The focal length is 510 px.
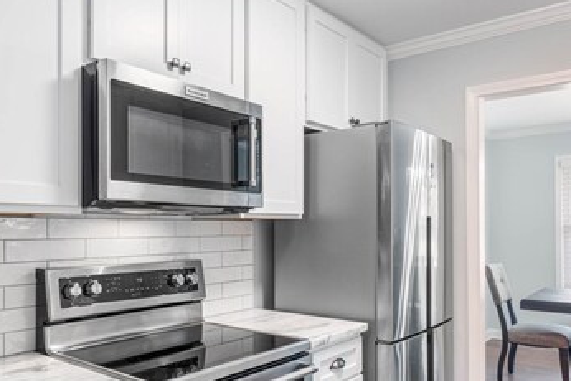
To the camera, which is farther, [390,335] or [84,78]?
[390,335]

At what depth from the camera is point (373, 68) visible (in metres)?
3.08

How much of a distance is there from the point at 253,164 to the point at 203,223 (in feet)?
1.62

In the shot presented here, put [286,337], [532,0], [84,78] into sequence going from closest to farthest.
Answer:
[84,78] → [286,337] → [532,0]

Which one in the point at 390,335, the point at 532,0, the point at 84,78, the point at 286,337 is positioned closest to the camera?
the point at 84,78

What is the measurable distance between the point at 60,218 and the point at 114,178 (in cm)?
44

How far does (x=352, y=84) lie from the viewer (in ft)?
9.26

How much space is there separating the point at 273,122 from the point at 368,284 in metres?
0.82

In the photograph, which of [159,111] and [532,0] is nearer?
[159,111]

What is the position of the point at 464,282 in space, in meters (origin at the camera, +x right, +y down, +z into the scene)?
(0.96, 0.51, 2.88)

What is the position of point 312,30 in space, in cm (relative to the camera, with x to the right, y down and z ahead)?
(12, -75, 250)

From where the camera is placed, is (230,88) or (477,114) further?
(477,114)

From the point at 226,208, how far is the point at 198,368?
2.04ft

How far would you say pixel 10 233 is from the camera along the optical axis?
1.55m

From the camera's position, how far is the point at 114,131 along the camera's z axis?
4.74 ft

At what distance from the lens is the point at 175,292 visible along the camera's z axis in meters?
2.02

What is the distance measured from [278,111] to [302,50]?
0.37 m

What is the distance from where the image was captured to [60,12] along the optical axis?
141cm

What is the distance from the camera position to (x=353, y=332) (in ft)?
6.96

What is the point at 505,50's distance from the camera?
9.53 feet

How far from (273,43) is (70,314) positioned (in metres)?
1.37

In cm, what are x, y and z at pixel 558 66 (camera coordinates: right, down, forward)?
(134, -60, 275)

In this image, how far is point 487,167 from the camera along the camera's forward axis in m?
6.20
